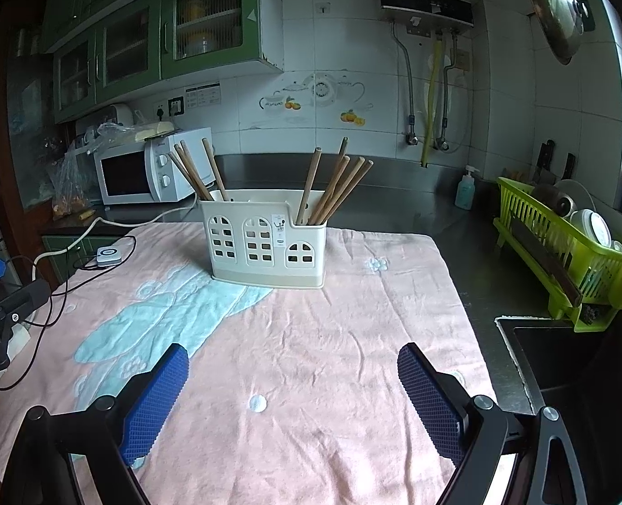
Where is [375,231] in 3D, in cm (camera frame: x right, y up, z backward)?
(16.2, 5.3, -68.5)

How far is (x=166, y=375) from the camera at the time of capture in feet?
0.271

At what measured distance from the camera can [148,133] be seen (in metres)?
0.896

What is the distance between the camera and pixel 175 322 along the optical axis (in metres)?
0.360

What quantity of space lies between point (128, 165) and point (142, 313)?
0.766m

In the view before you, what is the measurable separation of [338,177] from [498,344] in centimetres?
34.9

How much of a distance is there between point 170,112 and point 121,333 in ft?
3.778

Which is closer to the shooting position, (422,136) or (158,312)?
(158,312)

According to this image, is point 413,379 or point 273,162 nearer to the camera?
point 413,379

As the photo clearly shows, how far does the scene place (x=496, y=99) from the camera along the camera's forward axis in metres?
0.736

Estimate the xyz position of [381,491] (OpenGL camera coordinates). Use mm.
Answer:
(67, -206, -169)

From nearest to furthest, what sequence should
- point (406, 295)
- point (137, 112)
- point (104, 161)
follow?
point (406, 295) → point (104, 161) → point (137, 112)

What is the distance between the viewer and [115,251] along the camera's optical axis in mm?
527

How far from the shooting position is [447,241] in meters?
0.655

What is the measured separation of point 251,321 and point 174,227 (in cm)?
43.9

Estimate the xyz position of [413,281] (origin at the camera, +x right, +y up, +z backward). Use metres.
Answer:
(0.181, -0.049, -0.462)

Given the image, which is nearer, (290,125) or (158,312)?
(158,312)

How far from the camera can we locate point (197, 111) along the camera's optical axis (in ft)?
3.495

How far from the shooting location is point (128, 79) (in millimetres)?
719

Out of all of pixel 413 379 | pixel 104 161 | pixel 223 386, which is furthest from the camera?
pixel 104 161

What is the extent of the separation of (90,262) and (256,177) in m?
0.805

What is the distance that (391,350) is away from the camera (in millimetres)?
324

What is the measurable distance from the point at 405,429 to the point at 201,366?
24.5 cm
